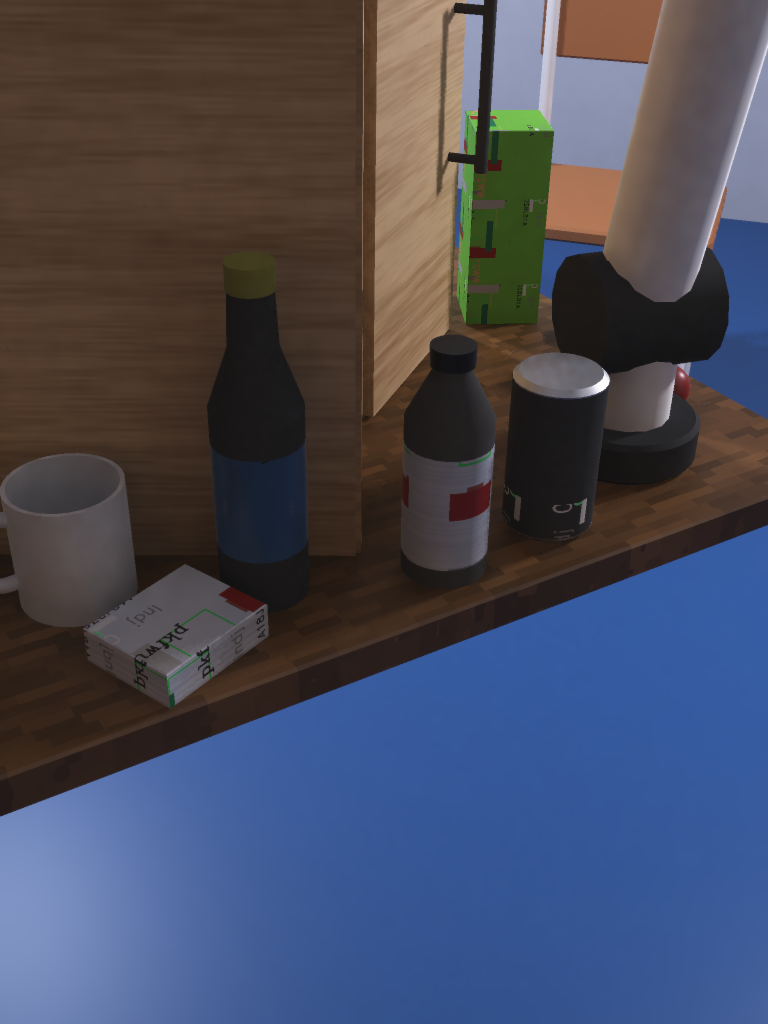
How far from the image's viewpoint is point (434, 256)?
3.539ft

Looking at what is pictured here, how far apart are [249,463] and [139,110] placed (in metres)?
0.211

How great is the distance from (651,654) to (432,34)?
4.087ft

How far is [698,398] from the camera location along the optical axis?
105.8 centimetres

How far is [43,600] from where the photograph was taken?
76.5 cm

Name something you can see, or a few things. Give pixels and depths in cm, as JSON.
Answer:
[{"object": "box", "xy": [176, 634], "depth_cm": 72.7}, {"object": "can", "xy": [554, 445], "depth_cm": 81.7}]

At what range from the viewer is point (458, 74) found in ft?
3.395

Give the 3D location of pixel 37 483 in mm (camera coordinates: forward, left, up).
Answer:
(791, 228, 19)

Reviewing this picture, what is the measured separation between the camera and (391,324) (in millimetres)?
1008

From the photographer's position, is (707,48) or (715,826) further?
(715,826)

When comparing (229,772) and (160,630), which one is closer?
(160,630)

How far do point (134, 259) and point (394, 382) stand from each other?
360 millimetres

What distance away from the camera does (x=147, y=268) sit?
2.395ft

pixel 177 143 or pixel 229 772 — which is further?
pixel 229 772

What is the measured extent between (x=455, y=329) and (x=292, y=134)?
0.504m

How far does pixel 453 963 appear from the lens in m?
1.461

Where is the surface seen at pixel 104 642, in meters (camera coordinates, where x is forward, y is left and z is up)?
(0.723, 0.168, -0.079)

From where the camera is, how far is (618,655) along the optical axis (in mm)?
1960
